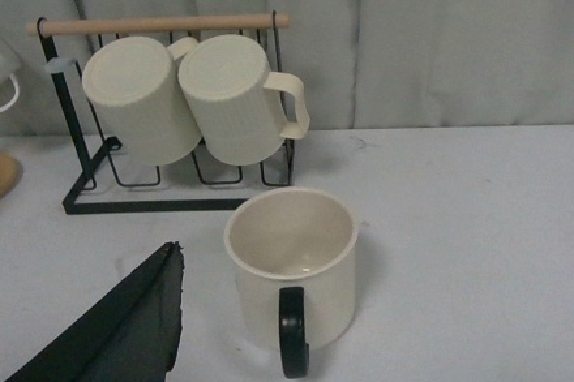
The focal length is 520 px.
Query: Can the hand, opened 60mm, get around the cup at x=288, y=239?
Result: no
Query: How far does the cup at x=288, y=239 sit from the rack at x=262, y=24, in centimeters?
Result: roughly 20cm
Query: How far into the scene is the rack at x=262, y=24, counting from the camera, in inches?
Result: roughly 19in
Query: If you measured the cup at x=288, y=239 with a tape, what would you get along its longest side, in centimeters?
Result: roughly 12cm
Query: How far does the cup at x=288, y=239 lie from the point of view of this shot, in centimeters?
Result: roughly 43cm
